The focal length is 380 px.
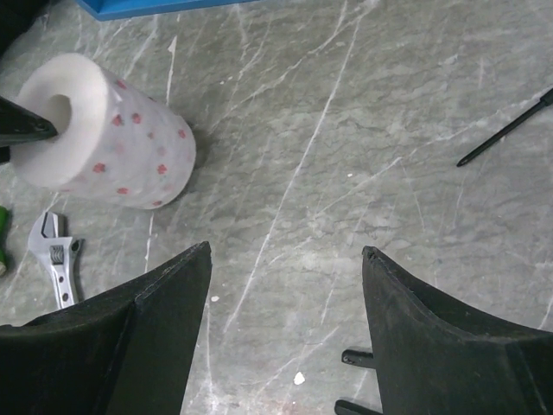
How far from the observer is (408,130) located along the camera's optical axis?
32.6 centimetres

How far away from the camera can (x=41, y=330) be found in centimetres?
6.7

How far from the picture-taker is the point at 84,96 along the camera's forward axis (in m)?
0.295

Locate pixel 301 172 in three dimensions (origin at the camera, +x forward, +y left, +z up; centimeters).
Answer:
(35.6, -2.5, 3.3)

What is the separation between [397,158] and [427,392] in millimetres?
279

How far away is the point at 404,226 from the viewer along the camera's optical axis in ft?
1.022

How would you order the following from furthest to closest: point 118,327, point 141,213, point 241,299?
point 141,213 > point 241,299 > point 118,327

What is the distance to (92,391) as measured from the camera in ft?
0.224

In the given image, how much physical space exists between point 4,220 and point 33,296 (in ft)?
0.357

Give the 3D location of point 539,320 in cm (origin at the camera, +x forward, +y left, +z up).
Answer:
(26.3, -19.4, -8.3)

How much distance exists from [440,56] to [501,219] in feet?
0.509

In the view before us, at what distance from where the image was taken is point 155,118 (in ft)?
1.085

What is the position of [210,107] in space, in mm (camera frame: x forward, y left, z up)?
(410, 71, 108)

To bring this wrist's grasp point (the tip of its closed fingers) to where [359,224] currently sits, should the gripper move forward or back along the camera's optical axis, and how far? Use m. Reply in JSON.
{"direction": "forward", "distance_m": 0.177}

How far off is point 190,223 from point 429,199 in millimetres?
232

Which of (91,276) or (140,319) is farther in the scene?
(91,276)

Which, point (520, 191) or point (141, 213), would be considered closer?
point (520, 191)

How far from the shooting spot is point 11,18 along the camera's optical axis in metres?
0.523

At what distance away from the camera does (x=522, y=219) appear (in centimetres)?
28.0

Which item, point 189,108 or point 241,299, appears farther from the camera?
point 189,108

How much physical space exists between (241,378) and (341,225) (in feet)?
0.537

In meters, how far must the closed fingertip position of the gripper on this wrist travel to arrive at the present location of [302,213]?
0.199

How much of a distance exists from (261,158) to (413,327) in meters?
0.309

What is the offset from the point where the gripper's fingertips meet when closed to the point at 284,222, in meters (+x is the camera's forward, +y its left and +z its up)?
(0.202, -0.005, 0.004)

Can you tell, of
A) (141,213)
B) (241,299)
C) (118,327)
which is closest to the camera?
(118,327)

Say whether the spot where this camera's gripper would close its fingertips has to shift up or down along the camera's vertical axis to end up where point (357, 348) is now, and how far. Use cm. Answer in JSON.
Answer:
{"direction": "down", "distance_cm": 9.9}

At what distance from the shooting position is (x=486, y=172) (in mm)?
296
